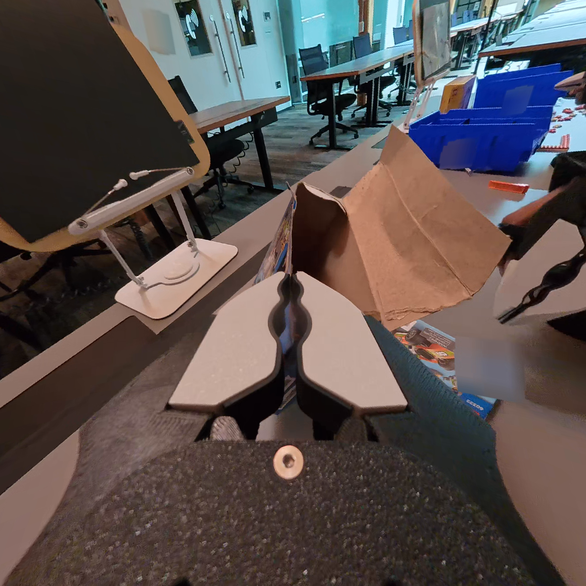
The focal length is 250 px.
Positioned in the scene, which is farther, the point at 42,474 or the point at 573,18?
the point at 573,18

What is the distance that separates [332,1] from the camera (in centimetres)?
485.7

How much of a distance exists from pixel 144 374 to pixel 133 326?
427mm

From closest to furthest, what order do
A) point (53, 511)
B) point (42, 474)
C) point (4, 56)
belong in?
point (53, 511) → point (42, 474) → point (4, 56)

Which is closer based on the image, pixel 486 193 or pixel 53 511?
pixel 53 511

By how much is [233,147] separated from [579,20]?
11.513ft

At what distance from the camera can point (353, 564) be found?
3.8 centimetres

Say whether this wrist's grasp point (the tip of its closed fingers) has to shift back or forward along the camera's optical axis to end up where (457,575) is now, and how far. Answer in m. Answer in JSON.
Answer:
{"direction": "back", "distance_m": 0.107}

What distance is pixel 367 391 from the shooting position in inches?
2.65

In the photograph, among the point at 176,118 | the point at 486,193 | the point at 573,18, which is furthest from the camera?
the point at 573,18

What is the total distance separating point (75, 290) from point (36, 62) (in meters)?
1.941

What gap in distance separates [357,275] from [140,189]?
1.297 ft

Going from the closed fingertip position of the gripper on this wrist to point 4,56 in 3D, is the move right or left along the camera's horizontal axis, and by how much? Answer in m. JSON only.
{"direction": "left", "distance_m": 0.350}

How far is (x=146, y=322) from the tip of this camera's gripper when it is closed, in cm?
38.4

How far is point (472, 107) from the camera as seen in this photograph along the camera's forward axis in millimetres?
1114

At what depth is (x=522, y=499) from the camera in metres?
0.204

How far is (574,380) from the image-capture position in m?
0.260

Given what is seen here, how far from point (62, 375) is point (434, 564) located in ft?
1.662

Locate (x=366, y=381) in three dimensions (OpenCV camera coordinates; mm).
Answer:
(21, 25, 70)

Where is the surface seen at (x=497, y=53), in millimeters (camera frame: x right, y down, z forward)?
(1594, -1865, 1912)

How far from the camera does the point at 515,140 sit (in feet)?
1.854

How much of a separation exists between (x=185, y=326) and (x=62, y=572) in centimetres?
39.6

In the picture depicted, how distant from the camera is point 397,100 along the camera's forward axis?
4371 millimetres

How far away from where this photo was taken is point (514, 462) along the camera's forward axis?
0.724 feet

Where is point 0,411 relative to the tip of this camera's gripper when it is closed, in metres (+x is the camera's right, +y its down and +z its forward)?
(-0.409, 0.175, 0.200)

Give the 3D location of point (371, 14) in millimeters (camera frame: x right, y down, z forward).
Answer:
(1280, -4560, 4021)

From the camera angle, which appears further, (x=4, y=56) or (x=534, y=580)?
(x=4, y=56)
